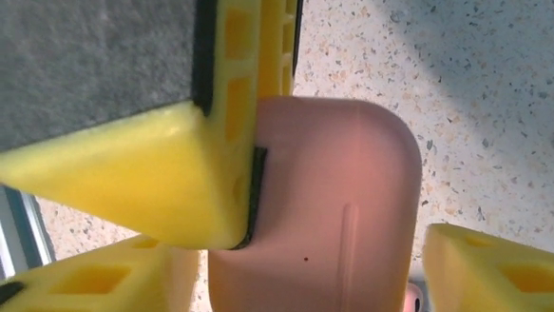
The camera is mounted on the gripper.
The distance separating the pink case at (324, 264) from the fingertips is 2.2 cm.
